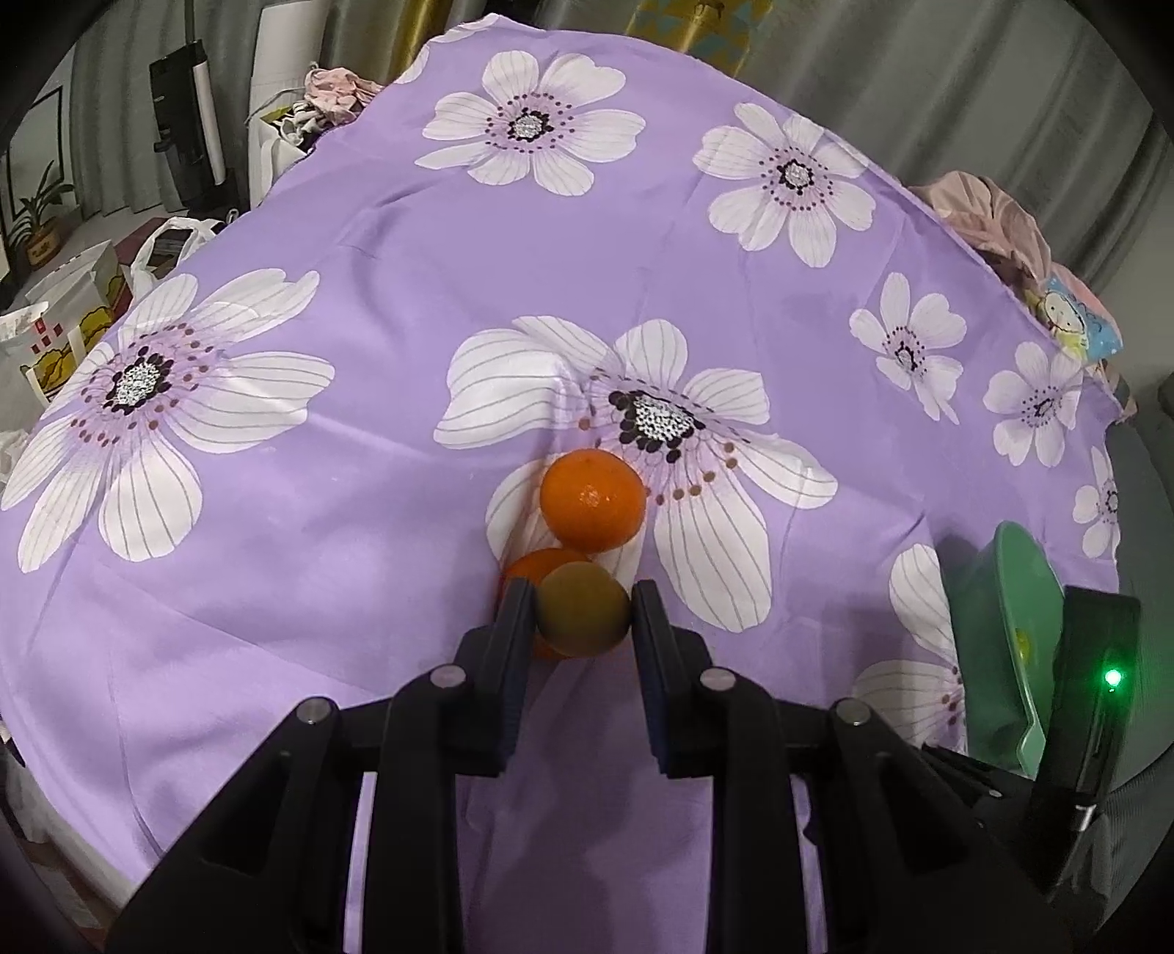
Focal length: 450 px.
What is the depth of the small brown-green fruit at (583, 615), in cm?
11.7
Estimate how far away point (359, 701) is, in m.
0.127
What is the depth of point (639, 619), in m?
0.102
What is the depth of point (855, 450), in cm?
31.3
